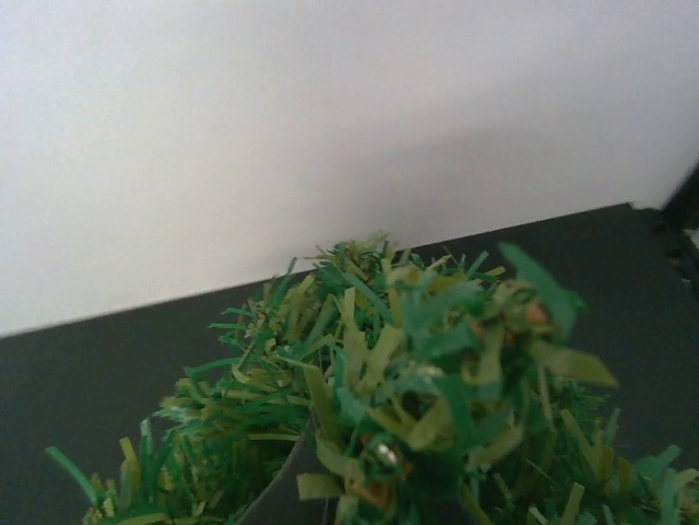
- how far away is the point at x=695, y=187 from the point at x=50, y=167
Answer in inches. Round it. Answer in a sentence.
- The distance separating the point at x=50, y=167 and the point at x=695, y=187 is roughly 21 in.
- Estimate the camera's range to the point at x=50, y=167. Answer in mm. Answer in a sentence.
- The point at x=50, y=167 has a depth from the camera of 271 mm.
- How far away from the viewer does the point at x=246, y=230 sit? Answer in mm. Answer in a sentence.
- The camera is separated from the point at x=246, y=230 by 356 mm.
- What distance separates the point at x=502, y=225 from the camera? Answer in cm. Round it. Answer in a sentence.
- The z-distance from the camera to the point at x=502, y=225 is 41 cm.
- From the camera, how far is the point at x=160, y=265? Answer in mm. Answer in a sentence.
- In this image, the depth of the point at x=160, y=265 is roughly 378 mm.
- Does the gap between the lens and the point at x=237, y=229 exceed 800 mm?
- No
